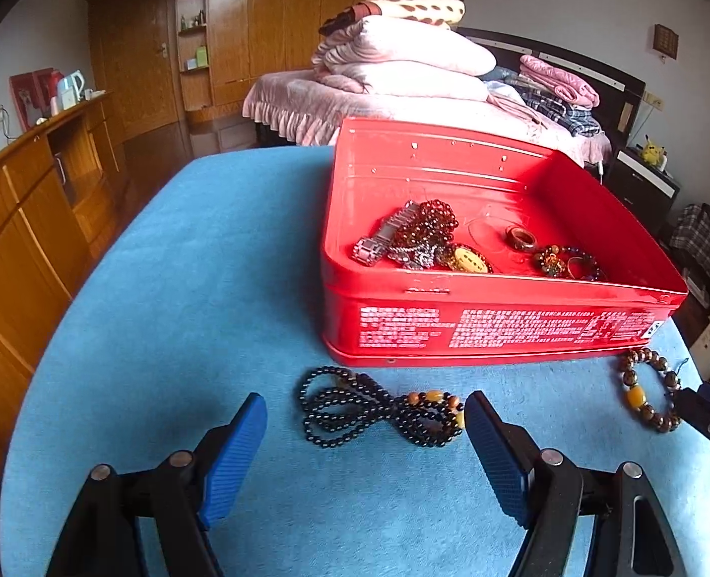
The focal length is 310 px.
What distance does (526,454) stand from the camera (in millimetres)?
67

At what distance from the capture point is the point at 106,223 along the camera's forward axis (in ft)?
3.649

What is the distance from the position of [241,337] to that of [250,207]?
0.148 metres

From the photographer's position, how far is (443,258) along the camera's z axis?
21.6 cm

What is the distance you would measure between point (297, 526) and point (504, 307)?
0.131 meters

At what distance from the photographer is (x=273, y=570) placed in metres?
0.085

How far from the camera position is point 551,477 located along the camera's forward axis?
5.6 centimetres

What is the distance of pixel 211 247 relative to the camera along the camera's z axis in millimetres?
231

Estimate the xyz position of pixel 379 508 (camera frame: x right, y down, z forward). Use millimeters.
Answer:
(10, 93, 108)

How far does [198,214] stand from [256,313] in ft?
0.500

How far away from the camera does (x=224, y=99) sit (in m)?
2.519

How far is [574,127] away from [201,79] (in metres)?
3.238

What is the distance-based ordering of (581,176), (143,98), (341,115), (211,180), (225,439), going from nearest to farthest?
1. (225,439)
2. (581,176)
3. (211,180)
4. (341,115)
5. (143,98)

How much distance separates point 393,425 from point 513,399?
0.068 metres

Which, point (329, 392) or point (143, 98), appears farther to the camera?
point (143, 98)

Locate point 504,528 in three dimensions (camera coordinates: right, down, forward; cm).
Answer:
(6.7, 10.7, 9.6)

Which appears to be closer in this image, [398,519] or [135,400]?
[398,519]

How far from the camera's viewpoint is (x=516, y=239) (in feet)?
0.774

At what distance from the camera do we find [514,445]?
2.80 inches

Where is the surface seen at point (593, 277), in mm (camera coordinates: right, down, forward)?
(205, -14, 209)

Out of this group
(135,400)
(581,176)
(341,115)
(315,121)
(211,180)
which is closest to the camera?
(135,400)

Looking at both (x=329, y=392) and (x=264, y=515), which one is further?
(x=329, y=392)

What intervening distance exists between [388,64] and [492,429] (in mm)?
1154
